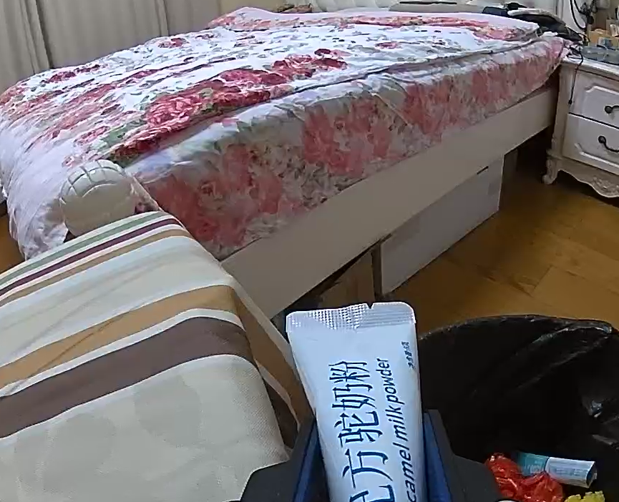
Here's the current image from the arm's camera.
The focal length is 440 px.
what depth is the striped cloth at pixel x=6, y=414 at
About 18.7 cm
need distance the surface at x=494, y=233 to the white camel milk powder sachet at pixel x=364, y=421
About 140.2 cm
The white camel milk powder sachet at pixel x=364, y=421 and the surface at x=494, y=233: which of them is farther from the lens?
The surface at x=494, y=233
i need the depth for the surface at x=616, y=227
About 133.7 cm
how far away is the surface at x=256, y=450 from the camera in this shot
About 16.2 cm
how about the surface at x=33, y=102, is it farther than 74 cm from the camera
Yes
